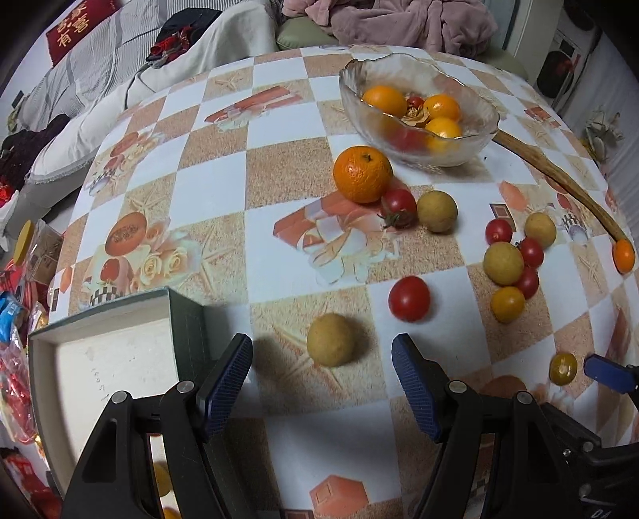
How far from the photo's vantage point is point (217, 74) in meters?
0.234

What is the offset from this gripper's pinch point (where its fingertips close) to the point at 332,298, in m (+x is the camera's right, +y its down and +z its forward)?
(0.006, -0.021, 0.002)

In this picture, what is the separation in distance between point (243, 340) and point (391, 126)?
0.466ft

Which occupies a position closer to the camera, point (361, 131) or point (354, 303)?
point (354, 303)

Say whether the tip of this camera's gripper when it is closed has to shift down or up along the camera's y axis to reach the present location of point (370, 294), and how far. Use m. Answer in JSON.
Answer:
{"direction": "up", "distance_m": 0.023}

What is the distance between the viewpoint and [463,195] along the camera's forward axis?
0.153m

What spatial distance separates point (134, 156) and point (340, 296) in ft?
0.903

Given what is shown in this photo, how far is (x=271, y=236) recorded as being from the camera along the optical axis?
14.7cm

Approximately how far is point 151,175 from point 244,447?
233 millimetres

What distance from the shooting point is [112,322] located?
116mm

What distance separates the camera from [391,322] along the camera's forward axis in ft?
0.412

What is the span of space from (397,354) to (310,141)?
165 mm

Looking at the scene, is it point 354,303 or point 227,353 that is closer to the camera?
point 227,353

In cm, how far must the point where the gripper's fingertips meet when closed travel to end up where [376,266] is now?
5.0

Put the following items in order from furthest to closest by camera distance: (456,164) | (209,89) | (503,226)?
(209,89)
(456,164)
(503,226)

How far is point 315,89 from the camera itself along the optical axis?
0.688 ft

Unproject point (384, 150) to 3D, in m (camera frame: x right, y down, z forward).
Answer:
(0.044, -0.086, 0.154)

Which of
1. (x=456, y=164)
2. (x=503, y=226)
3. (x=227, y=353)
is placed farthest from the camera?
(x=456, y=164)

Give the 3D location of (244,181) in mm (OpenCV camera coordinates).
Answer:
(-57, -67, 166)

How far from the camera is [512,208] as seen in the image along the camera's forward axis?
0.149 metres

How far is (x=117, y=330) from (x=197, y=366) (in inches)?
3.32

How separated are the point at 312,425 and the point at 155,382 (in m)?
0.097

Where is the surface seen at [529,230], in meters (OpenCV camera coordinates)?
(0.150, -0.030, 0.129)

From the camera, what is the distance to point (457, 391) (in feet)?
0.224

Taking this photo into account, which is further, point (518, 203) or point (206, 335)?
point (518, 203)

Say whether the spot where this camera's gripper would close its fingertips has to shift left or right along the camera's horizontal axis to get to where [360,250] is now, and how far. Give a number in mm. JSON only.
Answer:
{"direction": "right", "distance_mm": 22}

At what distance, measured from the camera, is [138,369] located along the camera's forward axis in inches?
4.58
